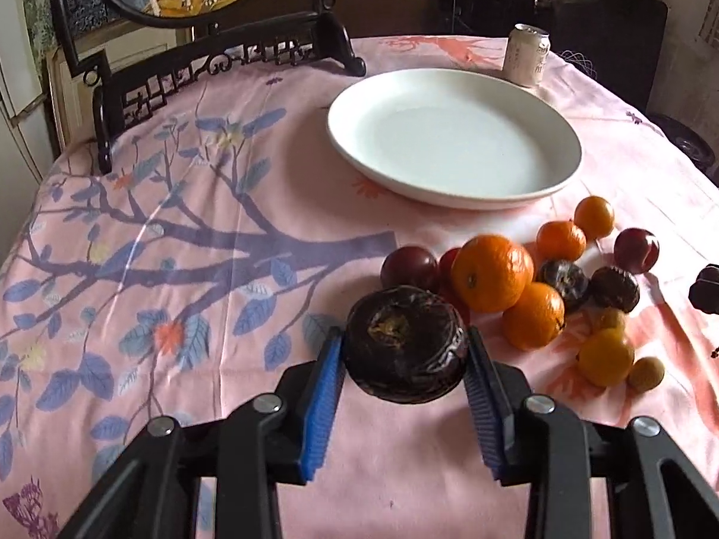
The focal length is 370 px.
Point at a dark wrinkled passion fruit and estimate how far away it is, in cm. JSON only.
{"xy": [406, 344], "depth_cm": 10.3}
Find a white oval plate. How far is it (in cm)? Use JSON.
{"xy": [456, 137], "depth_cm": 36.9}
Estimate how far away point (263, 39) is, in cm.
43.4
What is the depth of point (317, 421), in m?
0.07
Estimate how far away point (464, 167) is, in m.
0.34
